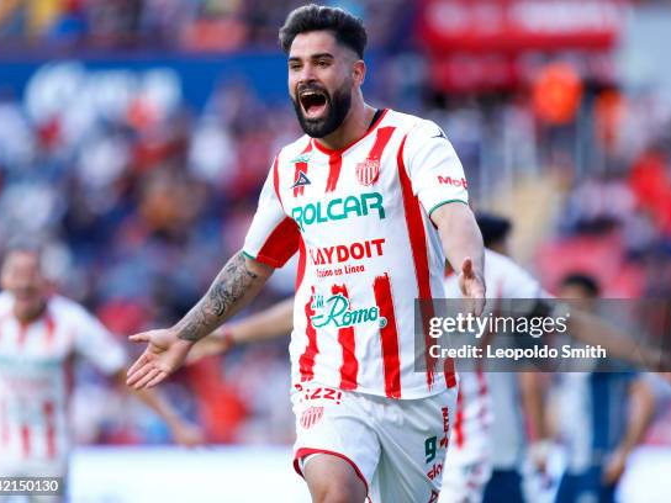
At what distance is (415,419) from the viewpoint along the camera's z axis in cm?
1318

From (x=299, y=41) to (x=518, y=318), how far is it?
381 centimetres

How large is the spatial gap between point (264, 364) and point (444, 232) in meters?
22.1

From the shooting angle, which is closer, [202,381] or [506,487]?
[506,487]

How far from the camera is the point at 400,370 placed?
1312 cm

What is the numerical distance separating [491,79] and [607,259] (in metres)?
7.98

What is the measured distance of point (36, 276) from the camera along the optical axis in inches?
774

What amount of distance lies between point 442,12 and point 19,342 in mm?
26390

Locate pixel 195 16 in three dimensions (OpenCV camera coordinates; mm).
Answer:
(-1992, -3343, 44820)

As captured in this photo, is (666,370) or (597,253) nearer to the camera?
(666,370)

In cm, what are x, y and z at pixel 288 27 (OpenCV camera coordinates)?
(-20, -95, 1337)

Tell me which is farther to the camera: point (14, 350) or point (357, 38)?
point (14, 350)

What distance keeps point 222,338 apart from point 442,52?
2916cm

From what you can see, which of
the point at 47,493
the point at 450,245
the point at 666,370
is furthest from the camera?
the point at 47,493

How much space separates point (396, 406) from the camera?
13.1m

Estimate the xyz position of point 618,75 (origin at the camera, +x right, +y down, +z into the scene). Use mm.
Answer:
(4125, -2562, 45892)

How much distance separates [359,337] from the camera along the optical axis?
13125 mm

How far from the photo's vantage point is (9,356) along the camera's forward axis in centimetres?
1959

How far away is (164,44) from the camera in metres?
44.3

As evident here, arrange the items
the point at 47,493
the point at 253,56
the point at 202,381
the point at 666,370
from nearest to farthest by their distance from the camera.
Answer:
the point at 666,370, the point at 47,493, the point at 202,381, the point at 253,56

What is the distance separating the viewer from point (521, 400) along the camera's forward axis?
20.1 meters

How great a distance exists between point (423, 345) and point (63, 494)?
707cm

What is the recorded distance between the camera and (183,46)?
44070 mm
